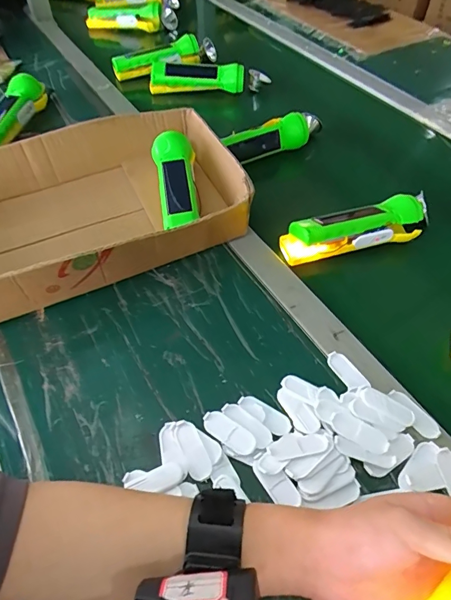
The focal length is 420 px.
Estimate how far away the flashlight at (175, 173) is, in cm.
50.9
